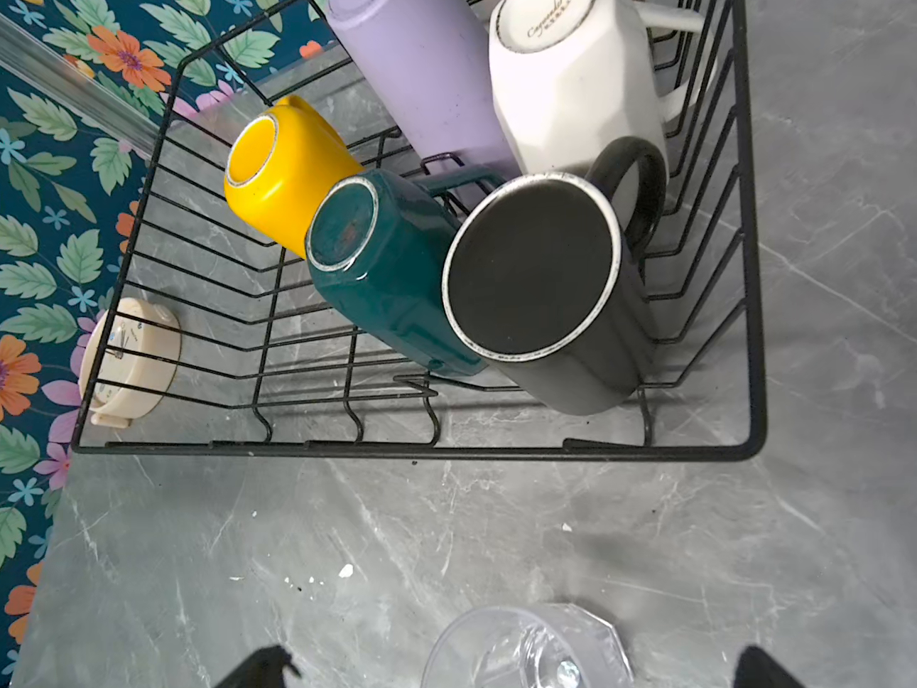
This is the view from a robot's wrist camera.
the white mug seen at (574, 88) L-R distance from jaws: 33 millimetres right.
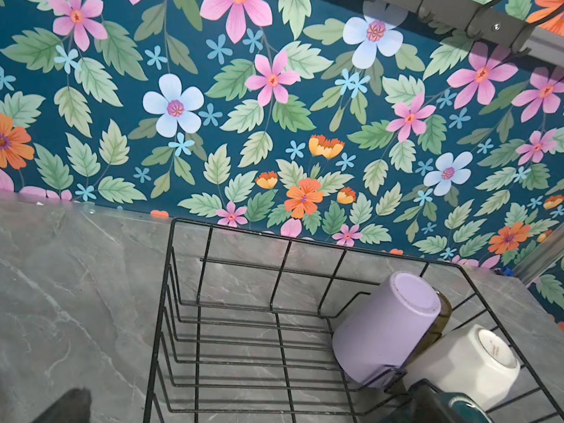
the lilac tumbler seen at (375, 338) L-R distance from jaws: 148 millimetres right.
